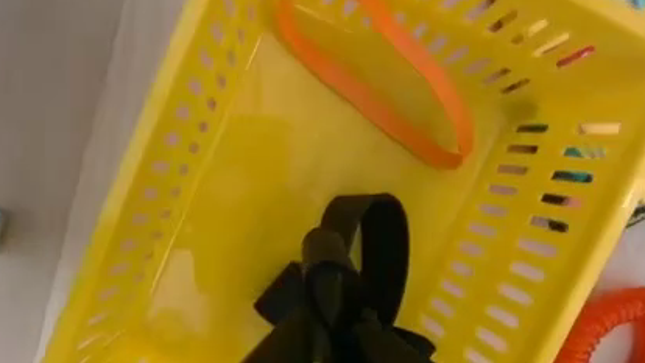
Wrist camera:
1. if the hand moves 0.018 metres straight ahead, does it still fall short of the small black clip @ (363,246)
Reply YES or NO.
YES
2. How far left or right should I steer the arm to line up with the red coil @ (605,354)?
0.11 metres right
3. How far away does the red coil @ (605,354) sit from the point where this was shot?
0.18 metres
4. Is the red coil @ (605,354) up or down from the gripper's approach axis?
down
